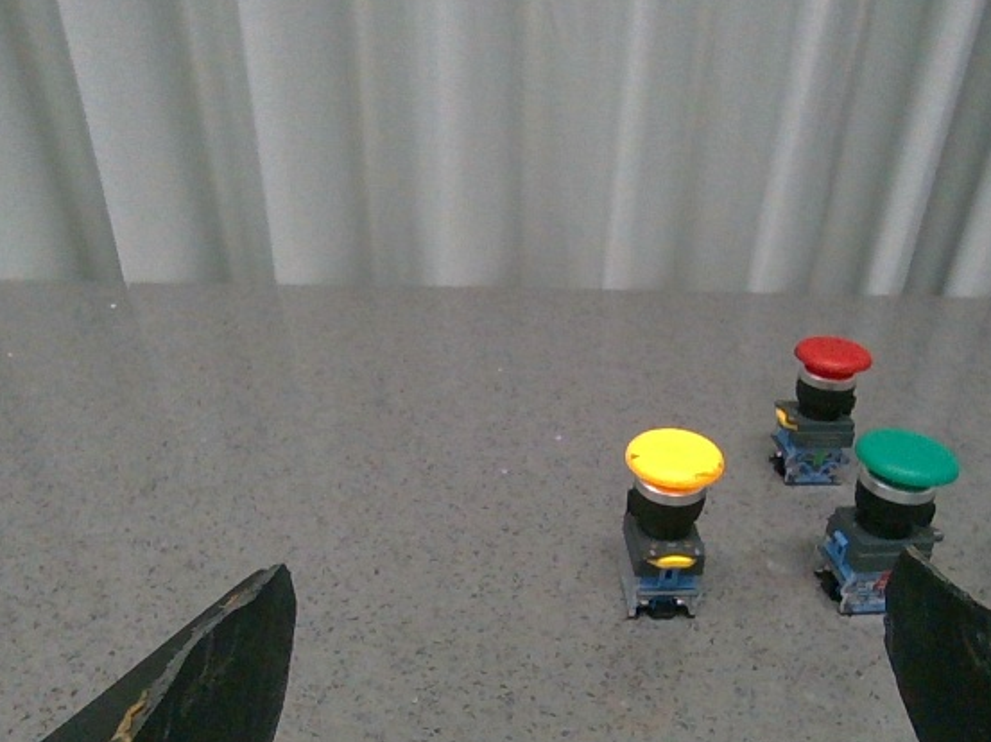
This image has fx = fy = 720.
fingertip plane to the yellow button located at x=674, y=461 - 16 cm.
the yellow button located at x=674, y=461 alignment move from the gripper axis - Right: 5 cm, down: 8 cm.
